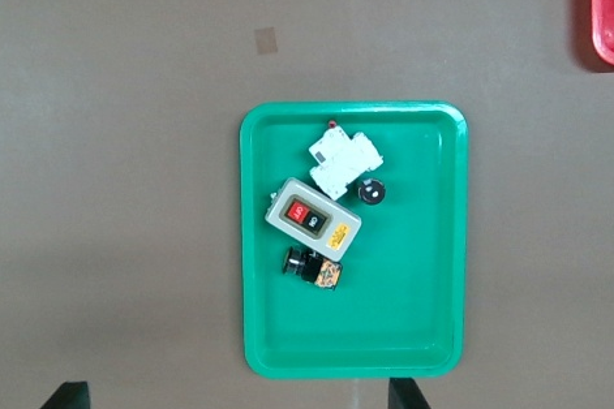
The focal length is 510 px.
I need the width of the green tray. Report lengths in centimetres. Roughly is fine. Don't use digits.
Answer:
Twenty-six centimetres.
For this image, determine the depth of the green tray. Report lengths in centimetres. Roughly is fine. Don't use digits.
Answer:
Sixty-three centimetres.
